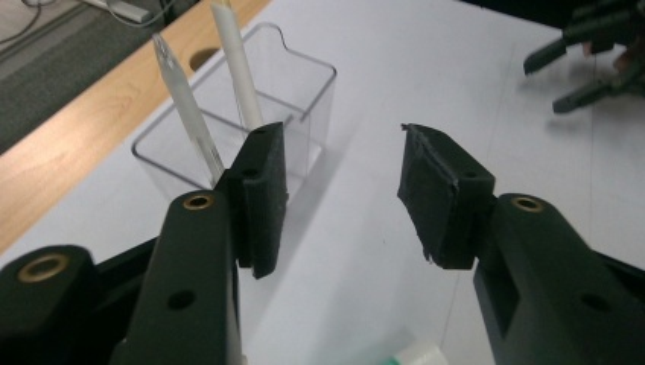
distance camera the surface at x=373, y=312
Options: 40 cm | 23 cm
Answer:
23 cm
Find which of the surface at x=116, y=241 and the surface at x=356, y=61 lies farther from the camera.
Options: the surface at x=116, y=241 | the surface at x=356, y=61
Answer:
the surface at x=356, y=61
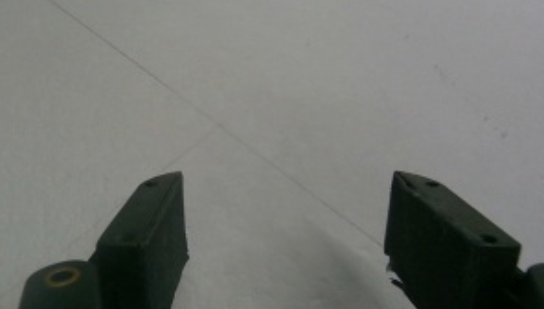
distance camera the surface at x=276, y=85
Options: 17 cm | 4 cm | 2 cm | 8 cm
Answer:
17 cm
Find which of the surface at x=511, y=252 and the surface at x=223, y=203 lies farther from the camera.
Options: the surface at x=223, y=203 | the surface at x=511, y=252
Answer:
the surface at x=223, y=203
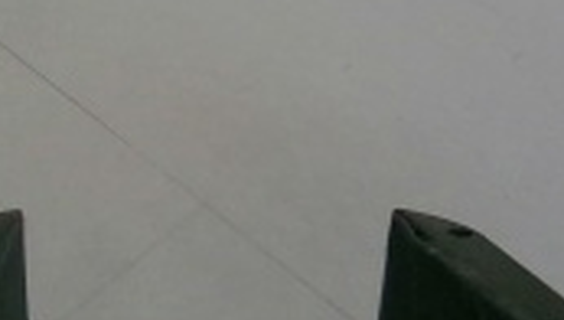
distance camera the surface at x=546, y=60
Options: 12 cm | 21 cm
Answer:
21 cm
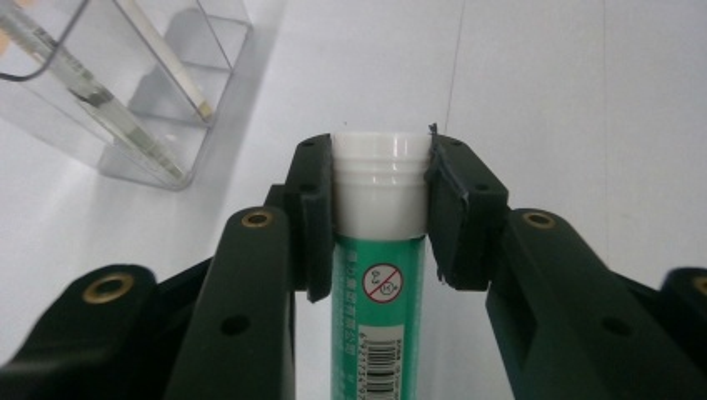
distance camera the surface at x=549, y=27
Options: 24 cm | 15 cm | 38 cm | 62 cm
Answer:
24 cm
